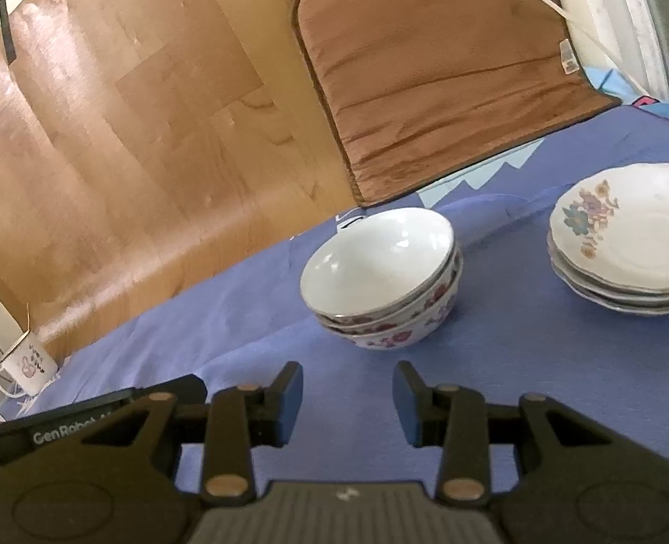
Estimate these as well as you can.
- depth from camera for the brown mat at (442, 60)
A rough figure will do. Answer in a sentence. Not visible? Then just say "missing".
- The camera is separated from the brown mat at (442, 60) by 18 inches.
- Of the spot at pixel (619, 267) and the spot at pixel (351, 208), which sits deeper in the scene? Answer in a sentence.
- Of the spot at pixel (619, 267) and the spot at pixel (351, 208), the one farther from the camera is the spot at pixel (351, 208).
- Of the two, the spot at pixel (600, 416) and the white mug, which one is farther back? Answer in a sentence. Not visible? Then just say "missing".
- Of the spot at pixel (600, 416) and the white mug, the one with the larger depth is the white mug.
